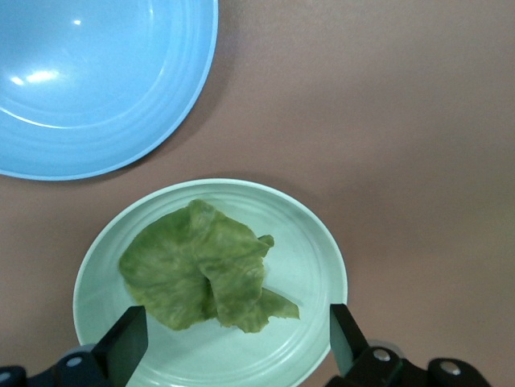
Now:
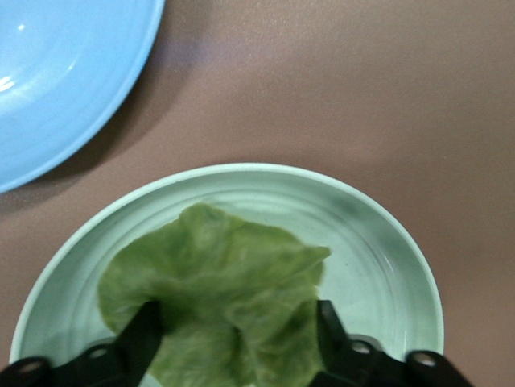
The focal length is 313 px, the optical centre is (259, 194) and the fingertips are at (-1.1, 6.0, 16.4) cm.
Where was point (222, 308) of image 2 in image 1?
[199, 265]
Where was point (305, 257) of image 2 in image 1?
[257, 247]
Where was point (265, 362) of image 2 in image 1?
[222, 301]
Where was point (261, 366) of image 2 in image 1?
[220, 303]
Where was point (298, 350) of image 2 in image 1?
[245, 297]
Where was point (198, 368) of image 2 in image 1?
[180, 304]
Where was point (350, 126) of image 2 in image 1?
[309, 161]
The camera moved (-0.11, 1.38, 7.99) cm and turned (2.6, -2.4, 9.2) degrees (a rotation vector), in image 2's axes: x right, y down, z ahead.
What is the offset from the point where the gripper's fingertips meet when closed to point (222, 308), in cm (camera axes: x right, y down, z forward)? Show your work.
Match in image 1: (199, 265)
Lens distortion: small
With the camera's turn undone = (199, 265) rotated by (-2.6, 2.4, -9.2) degrees = (225, 287)
Parallax in y = 287 - 308 = -21 px
Pixels from centre = 287 - 194 = 93 px
Depth = (focal length * move down - pixels from centre * move ahead) / parallax = (313 * 1.38 - 93 * 7.99) / (-21) = (431.94 - 743.07) / (-21) = -311.13 / (-21) = 14.8 cm
Right of the camera = (x - centre x) * depth / focal length = (222 - 259) * 14.8 / 313 = -1.7 cm
Down from the camera = (y - centre y) * depth / focal length = (308 - 194) * 14.8 / 313 = 5.4 cm
From the fingertips = (right, down, depth) - fingertips = (-1.7, 5.4, 14.8) - (-1.1, 6.0, 16.4) = (-0.6, -0.6, -1.6) cm
Between the fingers? yes
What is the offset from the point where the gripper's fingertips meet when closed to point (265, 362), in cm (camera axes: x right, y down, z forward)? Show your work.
Match in image 1: (222, 301)
Lens distortion: small
With the camera's turn undone = (222, 301) rotated by (-2.6, 2.4, -9.2) degrees = (254, 320)
Parallax in y = 320 - 362 = -42 px
Pixels from centre = 320 - 194 = 126 px
Depth = (focal length * move down - pixels from centre * move ahead) / parallax = (313 * 1.38 - 126 * 7.99) / (-42) = (431.94 - 1006.74) / (-42) = -574.8 / (-42) = 13.7 cm
Right of the camera = (x - centre x) * depth / focal length = (265 - 259) * 13.7 / 313 = 0.3 cm
Down from the camera = (y - centre y) * depth / focal length = (362 - 194) * 13.7 / 313 = 7.4 cm
From the fingertips = (right, down, depth) - fingertips = (0.3, 7.4, 13.7) - (-1.1, 6.0, 16.4) = (1.4, 1.4, -2.7) cm
Between the fingers? maybe
